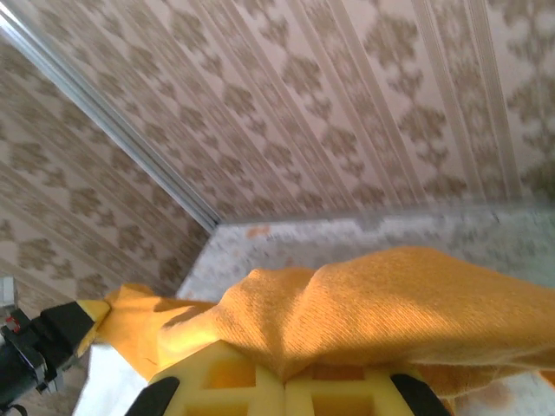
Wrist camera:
The distance from the camera to the cloth at (390,313) comes out to 0.067 meters.
Pixel (350,161) is at a depth of 0.614 meters.
Measured point to point, pixel (386,146) and the cloth at (390,313) are 0.524 meters apart.
The distance between the lens and pixel (338,230) is 0.675 meters.
Pixel (466,360) sits 0.068 meters from the camera.
Of the pair pixel (61,334) and pixel (65,244), the one farther out is pixel (65,244).
